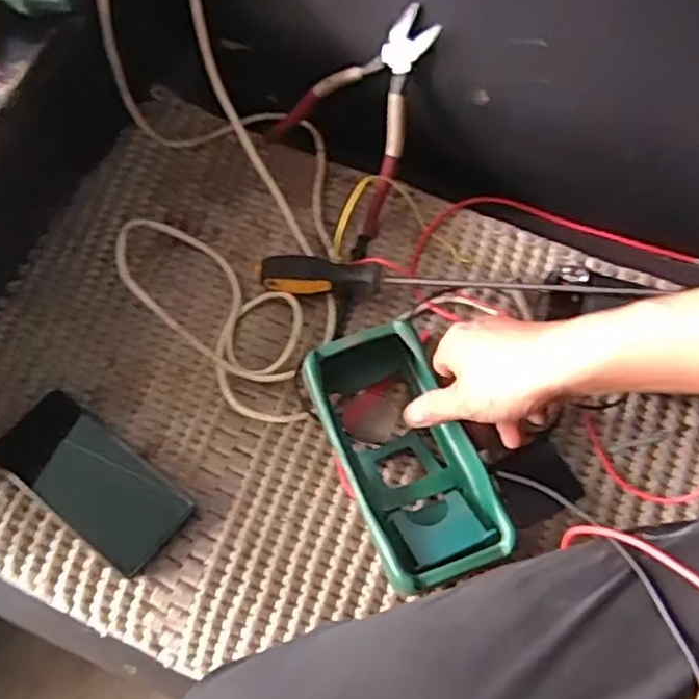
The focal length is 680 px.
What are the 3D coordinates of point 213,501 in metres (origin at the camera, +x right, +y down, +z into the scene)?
(-0.112, 0.126, 0.540)

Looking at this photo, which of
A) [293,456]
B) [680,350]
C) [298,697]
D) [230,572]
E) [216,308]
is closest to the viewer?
[298,697]

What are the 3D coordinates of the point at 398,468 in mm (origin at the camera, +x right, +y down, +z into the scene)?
(40, 101, 562)

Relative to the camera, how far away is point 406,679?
328 millimetres

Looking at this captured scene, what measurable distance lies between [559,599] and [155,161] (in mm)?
536

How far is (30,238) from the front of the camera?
654 millimetres

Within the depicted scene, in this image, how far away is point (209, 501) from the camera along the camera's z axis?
54.0 cm

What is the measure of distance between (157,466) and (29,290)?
218mm

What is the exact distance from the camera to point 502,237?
0.66m

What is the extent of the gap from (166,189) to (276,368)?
0.22 metres

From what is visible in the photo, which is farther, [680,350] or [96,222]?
[96,222]

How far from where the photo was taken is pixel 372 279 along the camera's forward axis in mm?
595

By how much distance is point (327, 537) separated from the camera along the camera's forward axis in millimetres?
532

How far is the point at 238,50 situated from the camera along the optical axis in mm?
674

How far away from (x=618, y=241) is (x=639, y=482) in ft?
0.77

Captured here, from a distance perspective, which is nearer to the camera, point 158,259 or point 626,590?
point 626,590

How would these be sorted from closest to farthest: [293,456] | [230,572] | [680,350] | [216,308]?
[680,350]
[230,572]
[293,456]
[216,308]

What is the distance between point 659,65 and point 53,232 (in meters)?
0.54

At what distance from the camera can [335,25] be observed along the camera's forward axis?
63.5 centimetres

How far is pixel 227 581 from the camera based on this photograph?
1.666ft

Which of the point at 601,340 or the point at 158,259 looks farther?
the point at 158,259

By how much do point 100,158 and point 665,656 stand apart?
0.63 metres

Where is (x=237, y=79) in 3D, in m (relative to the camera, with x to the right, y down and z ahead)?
(-0.110, -0.253, 0.694)
